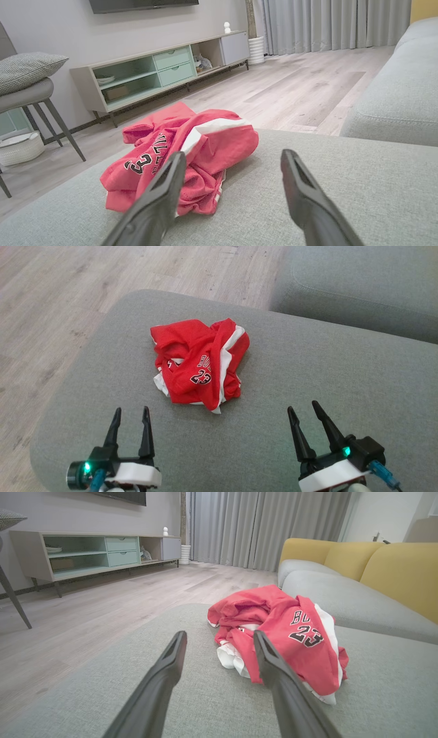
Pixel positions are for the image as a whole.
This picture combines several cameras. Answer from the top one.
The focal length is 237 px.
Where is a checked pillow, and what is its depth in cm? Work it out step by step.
Pixel: (13, 73)
Endpoints: (10, 56), (23, 89)
Size in the image = √((23 - 10)² + (89 - 56)²) = 35 px
Real size ≈ 18.0 cm
Distance = focal length · real size / size in the image = 237 · 18.0 / 35 = 121.9 cm
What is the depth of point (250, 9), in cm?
312.1
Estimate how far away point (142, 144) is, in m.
0.32
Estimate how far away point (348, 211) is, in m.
0.23
